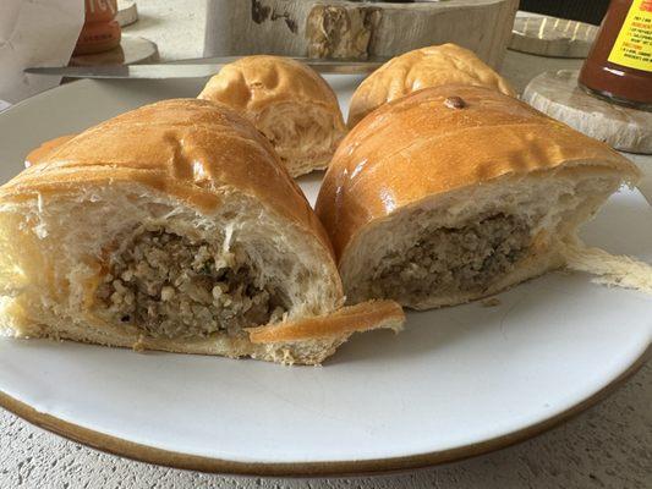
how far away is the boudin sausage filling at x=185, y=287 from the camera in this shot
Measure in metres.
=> 0.240 metres.
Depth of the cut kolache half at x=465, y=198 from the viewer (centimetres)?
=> The depth is 25.4 centimetres.
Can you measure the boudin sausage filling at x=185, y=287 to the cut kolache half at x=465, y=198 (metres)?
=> The distance is about 0.080 metres.
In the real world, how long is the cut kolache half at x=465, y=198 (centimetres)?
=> Approximately 9.2 centimetres.
